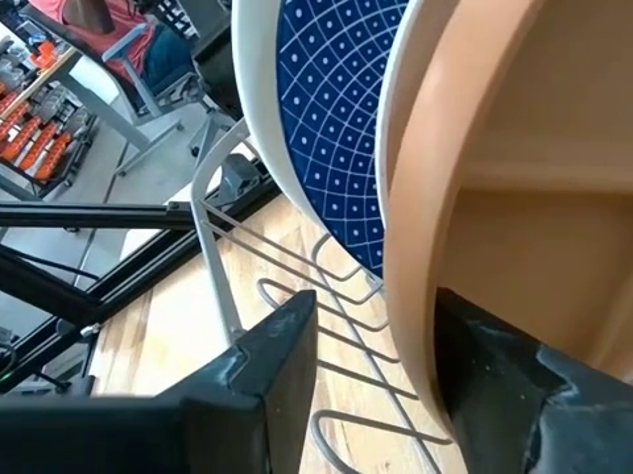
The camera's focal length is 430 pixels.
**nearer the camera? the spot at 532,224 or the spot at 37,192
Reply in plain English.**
It's the spot at 532,224.

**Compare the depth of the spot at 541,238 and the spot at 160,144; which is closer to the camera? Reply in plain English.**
That's the spot at 541,238.

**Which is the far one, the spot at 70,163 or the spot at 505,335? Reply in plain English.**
The more distant is the spot at 70,163.

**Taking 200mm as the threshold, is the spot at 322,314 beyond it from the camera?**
Yes.

